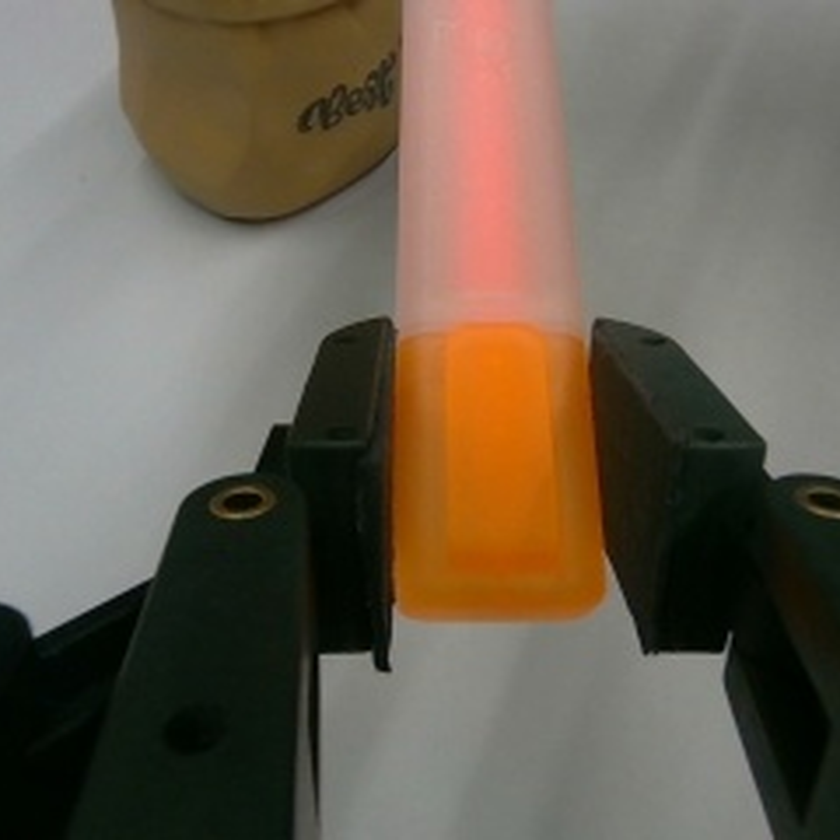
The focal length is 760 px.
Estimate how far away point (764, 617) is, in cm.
7.3
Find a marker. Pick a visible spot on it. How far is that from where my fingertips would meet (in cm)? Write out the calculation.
Where the fingertips would meet: pixel (473, 387), depth ≈ 10.8 cm
Marker: pixel (498, 561), depth ≈ 8.1 cm
Ahead = object depth − fingertip depth = 8.1 − 10.8 = -2.7 cm
Right of the fingertips ≈ 0.2 cm
Down from the fingertips ≈ 2.0 cm
Total distance = √(ahead² + right² + down²) = √((-2.7)² + 0.2² + 2.0²) = 3.4 cm
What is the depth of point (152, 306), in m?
0.204
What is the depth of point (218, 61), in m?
0.177
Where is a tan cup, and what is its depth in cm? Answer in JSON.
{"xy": [257, 78], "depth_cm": 18.0}
